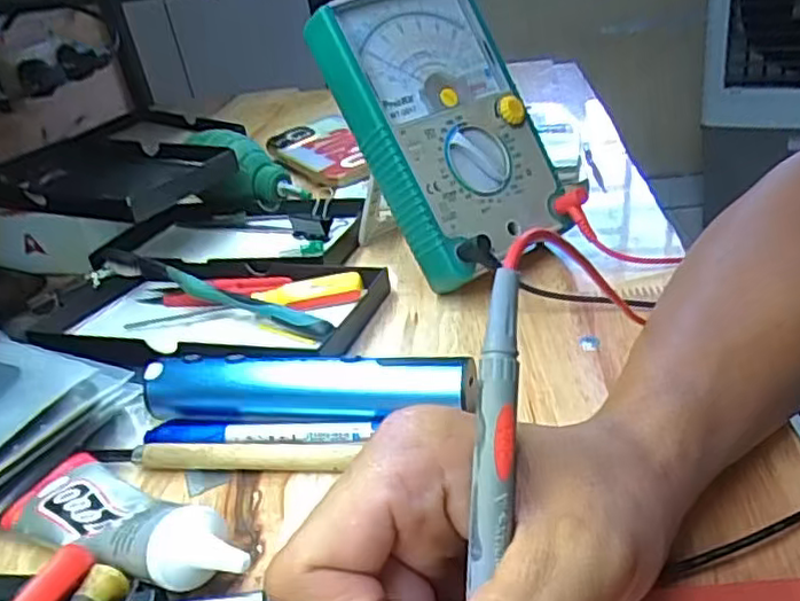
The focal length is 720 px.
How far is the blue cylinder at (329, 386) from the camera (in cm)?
32.8
